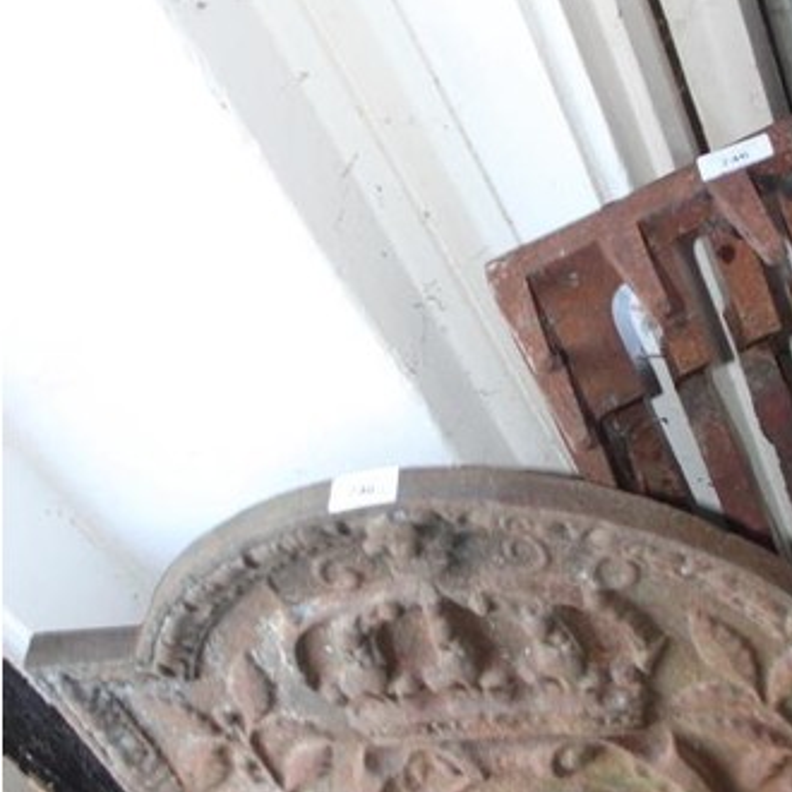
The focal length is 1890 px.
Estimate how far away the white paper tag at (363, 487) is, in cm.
125.4
